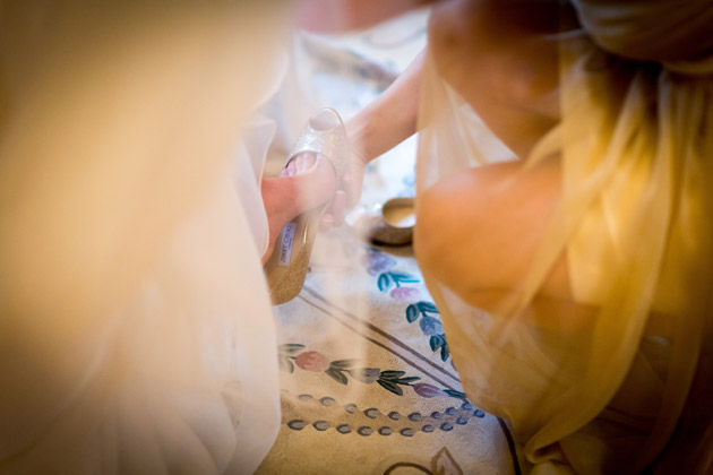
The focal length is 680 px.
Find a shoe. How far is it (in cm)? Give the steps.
Pixel: (307, 224)
Edge pixels: (277, 303), (334, 111)
Size in pixels = √((334 - 277)² + (303 - 111)²) = 200 px
Physical size ≈ 22.0 cm
Distance = focal length × physical size / size in pixels = 680 × 22.0 / 200 = 74.8 cm
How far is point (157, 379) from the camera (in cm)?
54.5
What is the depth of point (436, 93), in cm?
57.5
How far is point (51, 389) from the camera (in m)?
0.53
